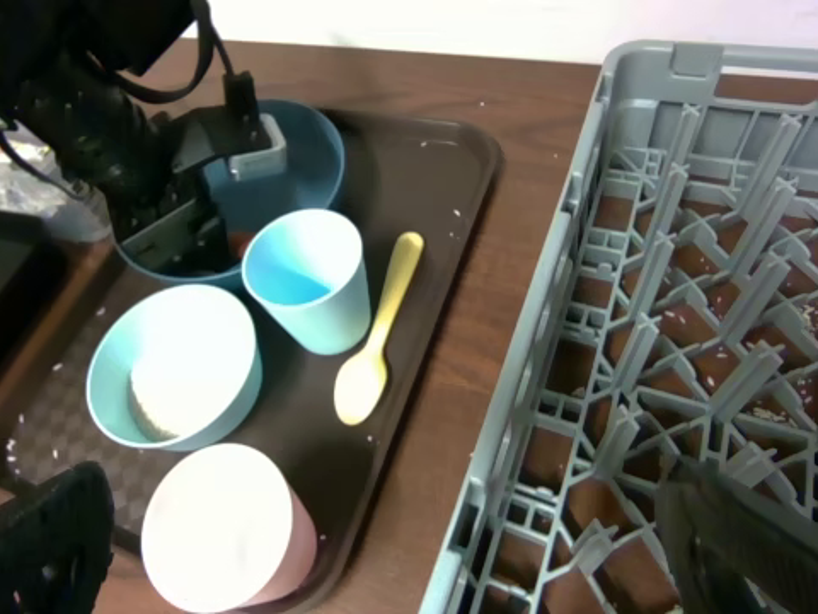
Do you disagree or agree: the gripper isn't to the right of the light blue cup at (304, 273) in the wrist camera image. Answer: disagree
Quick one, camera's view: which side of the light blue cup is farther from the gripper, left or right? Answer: left
